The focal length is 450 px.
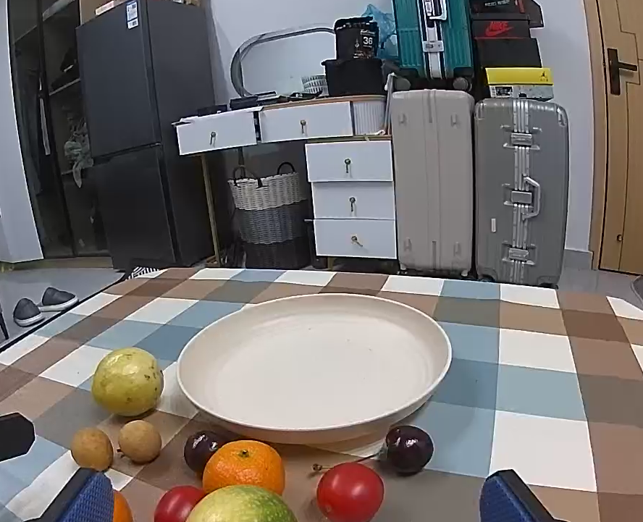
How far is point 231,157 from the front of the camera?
233.7 cm

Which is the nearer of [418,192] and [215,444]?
[215,444]

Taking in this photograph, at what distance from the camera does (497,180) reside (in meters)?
1.497

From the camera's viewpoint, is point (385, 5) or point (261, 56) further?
point (261, 56)

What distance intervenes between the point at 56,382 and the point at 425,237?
59.50 inches

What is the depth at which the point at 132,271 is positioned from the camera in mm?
2245

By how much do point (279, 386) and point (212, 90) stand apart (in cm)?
229.2

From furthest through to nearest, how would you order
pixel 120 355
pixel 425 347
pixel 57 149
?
pixel 57 149 → pixel 425 347 → pixel 120 355

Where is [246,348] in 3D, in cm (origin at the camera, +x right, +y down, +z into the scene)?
(-6.4, 7.4, 36.9)

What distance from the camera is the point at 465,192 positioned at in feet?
5.184

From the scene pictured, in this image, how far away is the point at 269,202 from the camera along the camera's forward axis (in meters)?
1.900

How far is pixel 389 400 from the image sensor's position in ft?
0.931

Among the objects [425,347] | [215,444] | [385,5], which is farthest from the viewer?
[385,5]

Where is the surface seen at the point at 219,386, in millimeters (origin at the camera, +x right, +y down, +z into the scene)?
(-76, 92, 314)

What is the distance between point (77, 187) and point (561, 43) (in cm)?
269.6

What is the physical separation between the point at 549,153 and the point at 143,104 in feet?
5.771

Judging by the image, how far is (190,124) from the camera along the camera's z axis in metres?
1.870

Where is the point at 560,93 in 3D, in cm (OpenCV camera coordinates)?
(107.6, -81.6, 172.7)

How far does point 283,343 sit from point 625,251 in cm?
207.1

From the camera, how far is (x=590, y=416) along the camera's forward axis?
24.8cm

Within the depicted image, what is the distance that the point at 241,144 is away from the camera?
181.2 centimetres

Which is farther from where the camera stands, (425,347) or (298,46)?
(298,46)

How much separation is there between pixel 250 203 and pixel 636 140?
5.935ft
